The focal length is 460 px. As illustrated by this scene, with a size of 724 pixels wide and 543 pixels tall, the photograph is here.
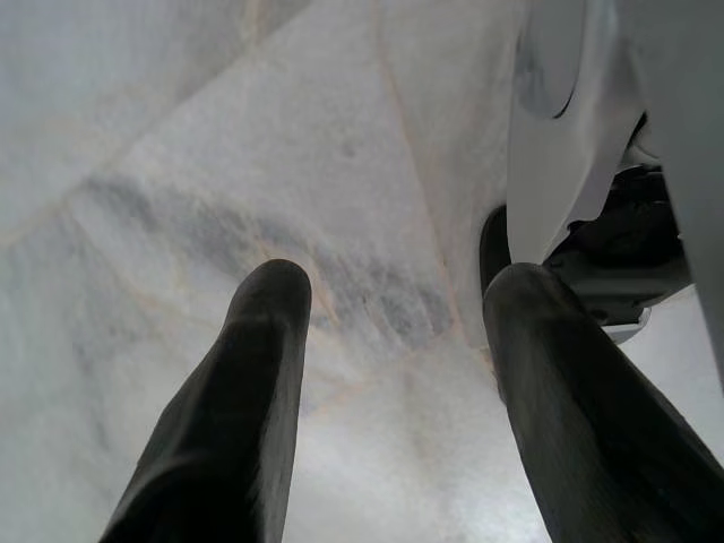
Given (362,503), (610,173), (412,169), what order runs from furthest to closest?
(362,503) → (412,169) → (610,173)

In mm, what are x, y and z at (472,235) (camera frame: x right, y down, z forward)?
(105, -34, 439)

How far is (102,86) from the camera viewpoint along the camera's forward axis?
45.5 centimetres

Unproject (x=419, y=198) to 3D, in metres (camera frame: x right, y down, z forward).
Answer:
(0.055, -0.070, 0.440)

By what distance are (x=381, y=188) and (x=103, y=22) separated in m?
0.317

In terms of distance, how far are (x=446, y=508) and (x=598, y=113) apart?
445 millimetres

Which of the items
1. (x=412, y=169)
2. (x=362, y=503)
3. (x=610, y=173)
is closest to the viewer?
(x=610, y=173)

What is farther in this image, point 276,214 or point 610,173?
point 276,214

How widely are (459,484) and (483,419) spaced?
7.5 centimetres

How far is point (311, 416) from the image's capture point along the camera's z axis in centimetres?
47.4

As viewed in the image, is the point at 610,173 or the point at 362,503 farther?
the point at 362,503

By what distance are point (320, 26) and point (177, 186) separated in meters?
0.210

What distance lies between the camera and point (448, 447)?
463mm

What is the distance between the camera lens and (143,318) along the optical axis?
479 millimetres

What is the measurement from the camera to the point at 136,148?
46.1cm

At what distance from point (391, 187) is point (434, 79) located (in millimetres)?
106

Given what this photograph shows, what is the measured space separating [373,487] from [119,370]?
0.968ft

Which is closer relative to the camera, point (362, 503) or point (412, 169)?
point (412, 169)

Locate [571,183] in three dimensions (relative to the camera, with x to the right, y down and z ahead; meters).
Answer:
(0.078, -0.033, 0.169)

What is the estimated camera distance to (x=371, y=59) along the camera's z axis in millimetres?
427

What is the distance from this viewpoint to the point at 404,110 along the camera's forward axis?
430 millimetres

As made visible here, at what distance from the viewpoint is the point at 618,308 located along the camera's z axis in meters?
0.234

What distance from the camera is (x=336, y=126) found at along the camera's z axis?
0.439 m
